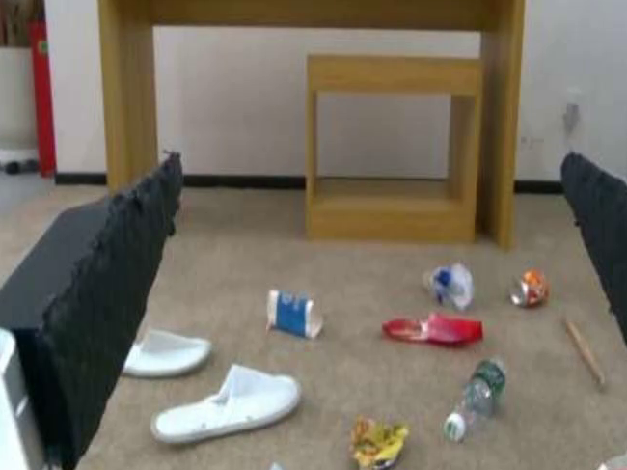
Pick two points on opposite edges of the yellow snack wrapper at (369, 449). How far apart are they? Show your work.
True size ~ 7.8 cm
Edge pixels: (351, 446), (398, 454)
Apparent size = sqrt((398 - 351)**2 + (454 - 446)**2) = 48 px
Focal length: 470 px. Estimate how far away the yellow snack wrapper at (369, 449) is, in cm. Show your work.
Depth = focal length * true size / apparent size = 470 * 7.8 / 48 = 76.4 cm
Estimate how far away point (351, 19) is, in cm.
182.2
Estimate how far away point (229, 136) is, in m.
2.171
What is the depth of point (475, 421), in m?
0.837
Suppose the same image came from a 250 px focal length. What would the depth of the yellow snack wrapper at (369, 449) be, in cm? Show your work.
Depth = focal length * true size / apparent size = 250 * 7.8 / 48 = 40.6 cm
